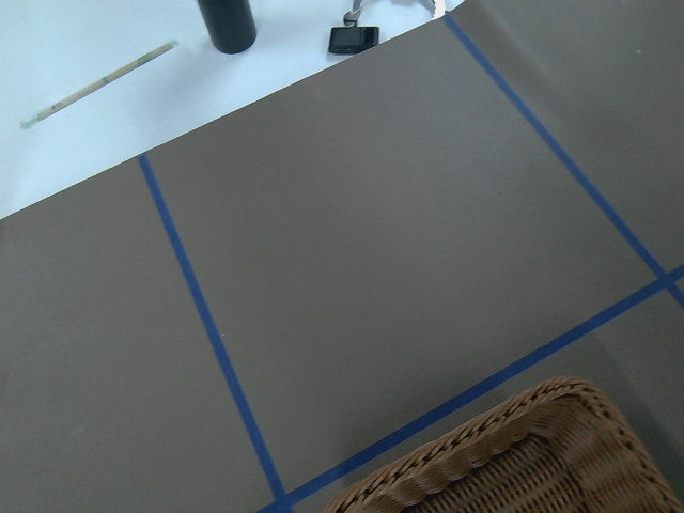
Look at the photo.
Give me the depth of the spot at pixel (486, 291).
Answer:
46.8 centimetres
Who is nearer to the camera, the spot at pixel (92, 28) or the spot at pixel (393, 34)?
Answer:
The spot at pixel (393, 34)
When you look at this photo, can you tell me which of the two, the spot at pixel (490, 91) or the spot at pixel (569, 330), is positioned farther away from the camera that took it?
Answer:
The spot at pixel (490, 91)
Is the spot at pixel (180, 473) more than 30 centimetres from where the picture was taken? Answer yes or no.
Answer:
Yes
